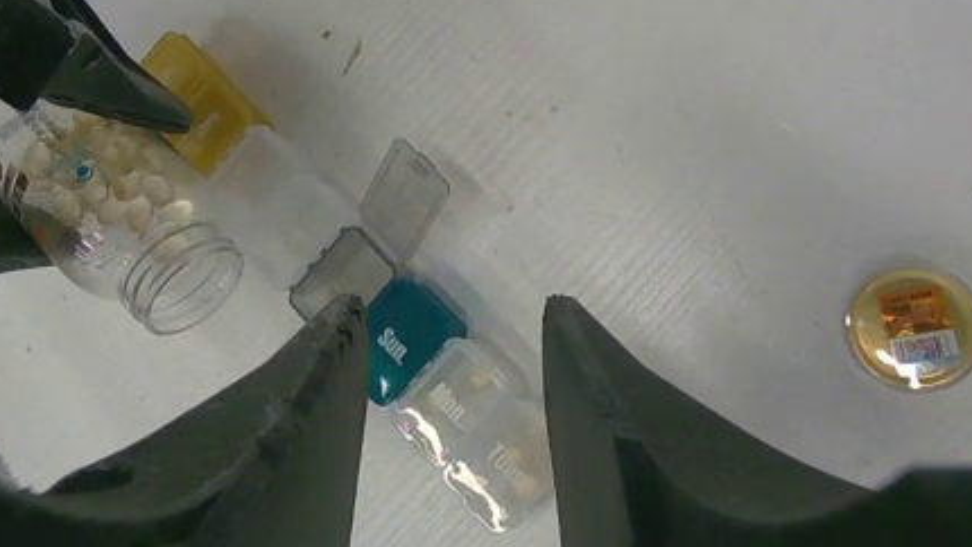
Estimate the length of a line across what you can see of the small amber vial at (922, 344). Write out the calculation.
Real span ≈ 3.7 cm
Opposite edges: (897, 269), (937, 389)
Apparent span = √((937 − 897)² + (389 − 269)²) = 126 px
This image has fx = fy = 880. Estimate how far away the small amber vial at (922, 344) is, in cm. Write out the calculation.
Depth = focal length × real span ÷ apparent span = 880 × 3.7 ÷ 126 = 25.8 cm
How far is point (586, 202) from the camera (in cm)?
31.4
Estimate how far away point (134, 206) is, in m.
0.256
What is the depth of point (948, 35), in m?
0.284
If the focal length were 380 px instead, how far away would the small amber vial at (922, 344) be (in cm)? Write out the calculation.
Depth = focal length × real span ÷ apparent span = 380 × 3.7 ÷ 126 = 11.2 cm
